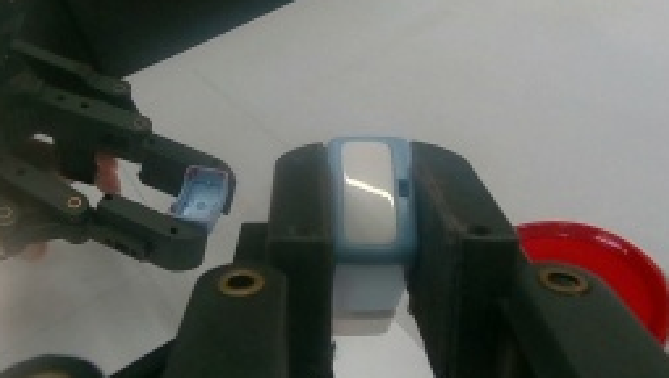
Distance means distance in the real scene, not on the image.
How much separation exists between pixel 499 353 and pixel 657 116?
0.289 m

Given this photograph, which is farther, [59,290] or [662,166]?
[59,290]

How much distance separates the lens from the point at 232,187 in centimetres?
22.0

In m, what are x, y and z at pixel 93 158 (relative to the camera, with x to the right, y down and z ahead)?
(-0.104, -0.013, 0.240)

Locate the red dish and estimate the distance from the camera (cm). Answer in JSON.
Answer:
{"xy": [633, 271], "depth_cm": 22.6}

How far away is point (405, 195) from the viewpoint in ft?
0.299

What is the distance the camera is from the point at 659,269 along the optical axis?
0.221 m

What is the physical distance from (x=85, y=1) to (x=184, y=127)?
870 mm

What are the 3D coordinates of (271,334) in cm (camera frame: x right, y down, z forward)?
(-0.7, 1.5, 6.1)

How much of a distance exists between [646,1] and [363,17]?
8.50 inches

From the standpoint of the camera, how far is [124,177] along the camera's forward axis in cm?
37.7

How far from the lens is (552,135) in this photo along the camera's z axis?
32.0 centimetres

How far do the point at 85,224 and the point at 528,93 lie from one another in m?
0.270

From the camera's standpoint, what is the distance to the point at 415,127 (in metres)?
0.352

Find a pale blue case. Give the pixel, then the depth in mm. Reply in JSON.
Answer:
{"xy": [365, 206], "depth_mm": 91}

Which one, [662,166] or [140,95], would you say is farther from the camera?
[140,95]

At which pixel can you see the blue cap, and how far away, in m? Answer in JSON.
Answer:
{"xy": [203, 195], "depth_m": 0.212}

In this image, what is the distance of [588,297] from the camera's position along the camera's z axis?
0.226ft

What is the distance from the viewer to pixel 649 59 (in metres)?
0.355

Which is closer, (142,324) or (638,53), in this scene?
(142,324)
